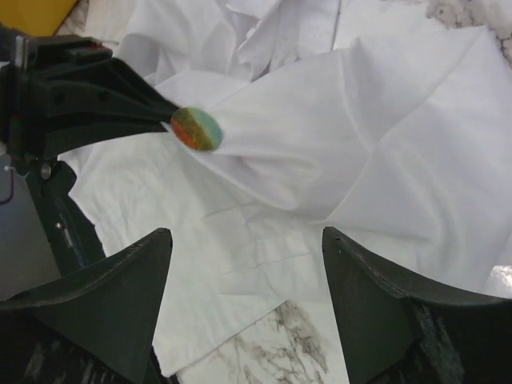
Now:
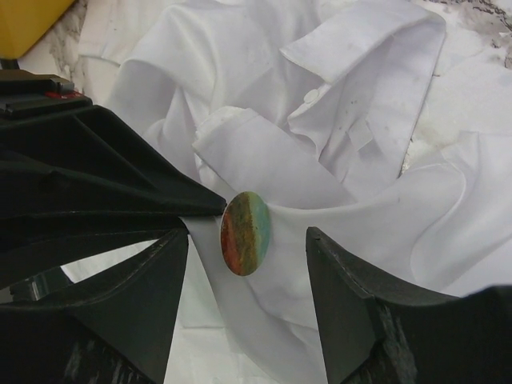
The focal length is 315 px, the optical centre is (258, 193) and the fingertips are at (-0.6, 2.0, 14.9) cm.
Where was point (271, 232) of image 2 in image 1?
[217, 126]
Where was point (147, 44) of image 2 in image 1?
[135, 21]
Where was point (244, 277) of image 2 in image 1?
[203, 151]
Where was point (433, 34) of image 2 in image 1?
out of view
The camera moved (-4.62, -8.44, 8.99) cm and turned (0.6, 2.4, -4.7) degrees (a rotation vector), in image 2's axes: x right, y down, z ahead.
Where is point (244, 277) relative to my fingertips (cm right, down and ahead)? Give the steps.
Same point in image 1: (203, 151)
Lens distortion: small
Without the rotation = (203, 151) rotated by (-0.6, -2.4, 4.7) degrees = (193, 149)
Shift in y = 149 − 277 = -128 px
Pixels from centre = 149 − 193 = -44 px
Depth = (focal length × move down − pixels from centre × move ahead) ÷ shift = (315 × (-8.44) − (-44) × 8.99) ÷ (-128) = (-2658.6 − (-395.56)) ÷ (-128) = -2263.04 ÷ (-128) = 17.7 cm
Right of the camera = (x − centre x) × depth ÷ focal length = (244 − 258) × 17.7 ÷ 315 = -0.8 cm
Down from the camera = (y − centre y) × depth ÷ focal length = (277 − 193) × 17.7 ÷ 315 = 4.7 cm
Offset = (right, down, depth) − fingertips = (-0.8, 4.7, 17.7) − (-0.6, 2.0, 14.9) = (-0.2, 2.7, 2.8) cm
Between the fingers? no
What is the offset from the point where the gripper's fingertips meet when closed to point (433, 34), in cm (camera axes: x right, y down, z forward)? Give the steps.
Same point in image 1: out of view, so can't triangulate
Depth by eye ≈ 22.5 cm
Right of the camera ≈ 12.7 cm
Down from the camera ≈ -11.5 cm
Offset = (right, down, depth) − fingertips = (12.7, -11.5, 22.5) − (-0.6, 2.0, 14.9) = (13.3, -13.5, 7.6) cm
Between the fingers? no
